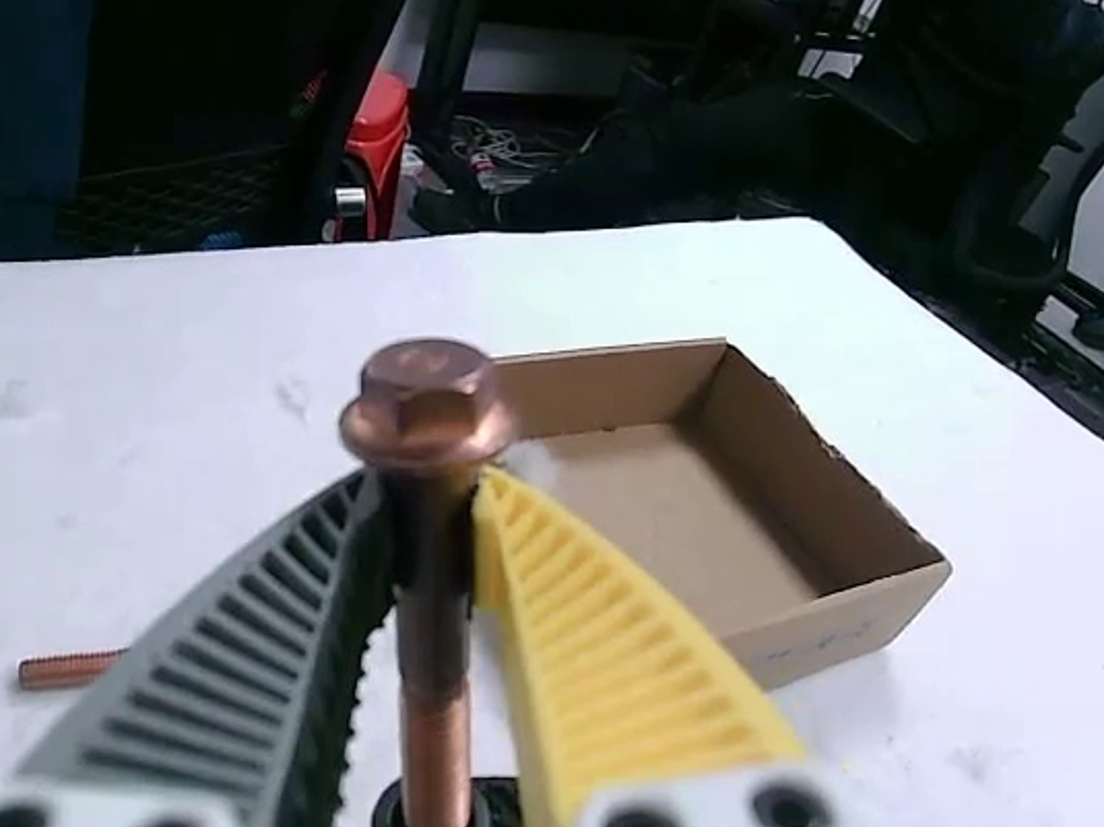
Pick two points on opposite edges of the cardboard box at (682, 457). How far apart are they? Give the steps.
True size ≈ 17.1 cm
Opposite edges: (564, 353), (889, 640)
Size in the image = √((889 − 564)² + (640 − 353)²) = 434 px
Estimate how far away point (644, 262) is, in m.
0.61
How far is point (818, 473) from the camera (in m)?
0.41
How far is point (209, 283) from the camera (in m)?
0.47
